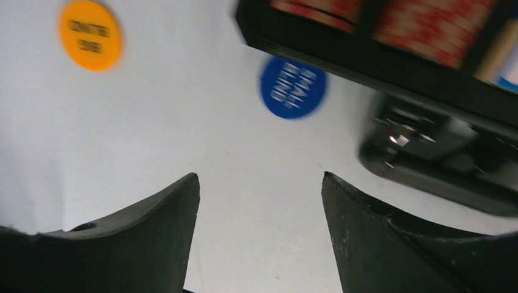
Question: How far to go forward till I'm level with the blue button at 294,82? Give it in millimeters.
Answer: Close to 73 millimeters.

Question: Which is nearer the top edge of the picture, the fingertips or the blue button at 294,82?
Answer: The blue button at 294,82 is nearer the top of the picture than the fingertips.

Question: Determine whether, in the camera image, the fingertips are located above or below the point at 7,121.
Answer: In the camera image, the fingertips are below the point at 7,121.

